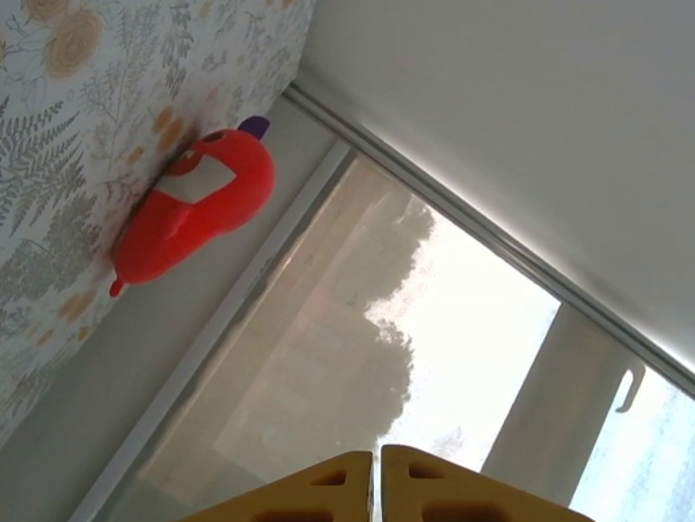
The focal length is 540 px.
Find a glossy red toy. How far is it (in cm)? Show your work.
Location: (212, 191)
Endpoints: (115, 247), (267, 153)
Size in pixels = sqrt((267 - 115)**2 + (247 - 153)**2) = 179 px
True size ~ 18.4 cm
Distance from the camera = focal length * true size / size in pixels = 540 * 18.4 / 179 = 55.5 cm
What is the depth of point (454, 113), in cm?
74.6
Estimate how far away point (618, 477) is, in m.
1.012
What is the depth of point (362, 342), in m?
0.914
